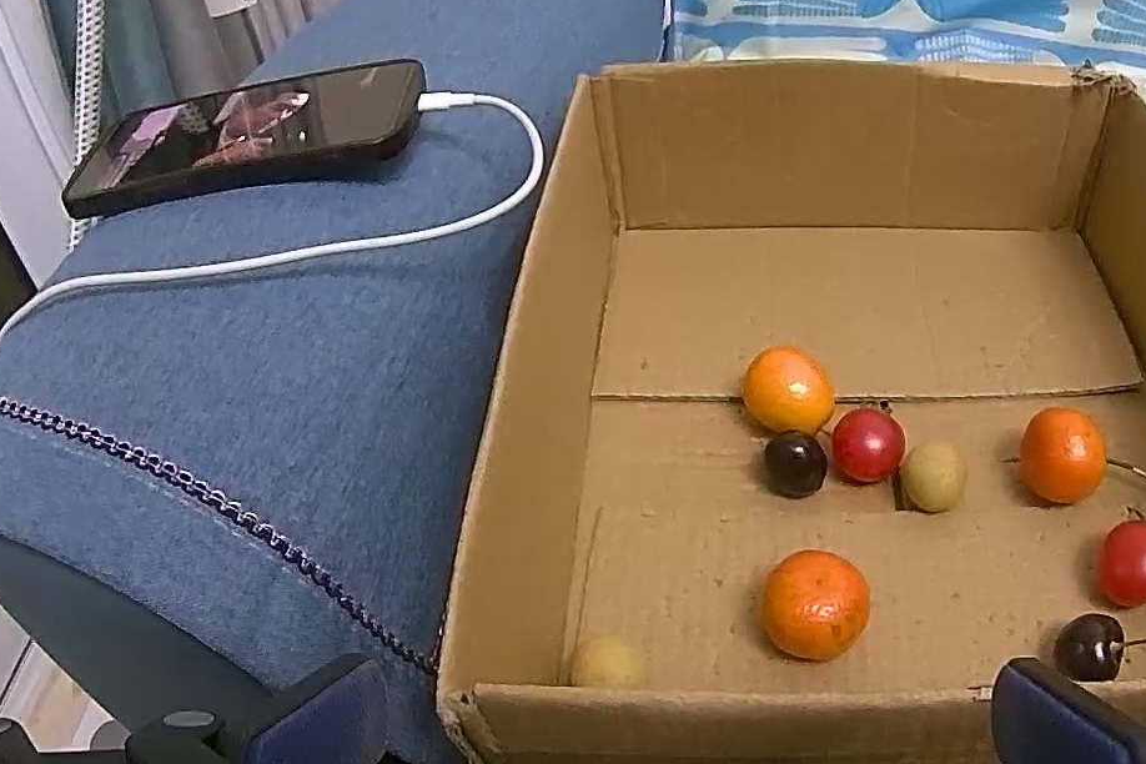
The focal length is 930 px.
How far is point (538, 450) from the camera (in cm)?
32.5
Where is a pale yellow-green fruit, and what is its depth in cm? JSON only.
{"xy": [931, 471], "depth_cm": 36.6}
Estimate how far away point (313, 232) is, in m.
0.317
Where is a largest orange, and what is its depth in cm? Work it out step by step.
Position in the image: (814, 596)
Edge pixels: (804, 660), (826, 552)
Size in pixels = sqrt((826 - 804)^2 + (660 - 552)^2) = 110 px
Real size: about 3.8 cm
Distance = focal length * real size / size in pixels = 930 * 3.8 / 110 = 32.1 cm
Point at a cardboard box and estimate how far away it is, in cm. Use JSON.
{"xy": [980, 246], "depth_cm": 48.6}
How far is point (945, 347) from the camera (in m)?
0.435
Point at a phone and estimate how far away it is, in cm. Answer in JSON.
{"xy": [328, 122], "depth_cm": 33.9}
